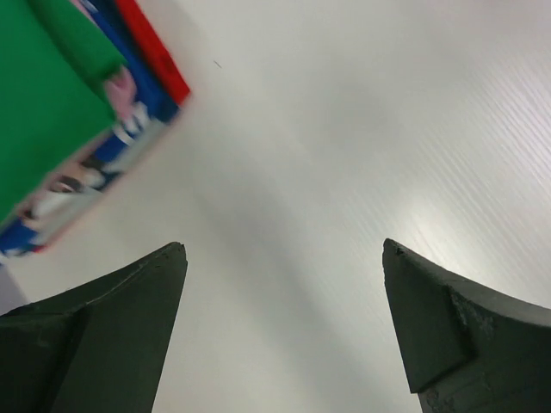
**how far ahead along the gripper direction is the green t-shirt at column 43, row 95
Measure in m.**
0.099 m

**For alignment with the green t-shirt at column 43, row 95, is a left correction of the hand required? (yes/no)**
Yes

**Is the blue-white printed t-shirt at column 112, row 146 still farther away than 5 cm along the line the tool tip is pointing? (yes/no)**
Yes

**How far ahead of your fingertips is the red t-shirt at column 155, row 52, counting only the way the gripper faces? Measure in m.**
0.188 m

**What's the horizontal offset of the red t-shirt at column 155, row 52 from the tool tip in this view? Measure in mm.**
104 mm to the left

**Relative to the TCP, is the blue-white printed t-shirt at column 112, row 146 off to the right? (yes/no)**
No

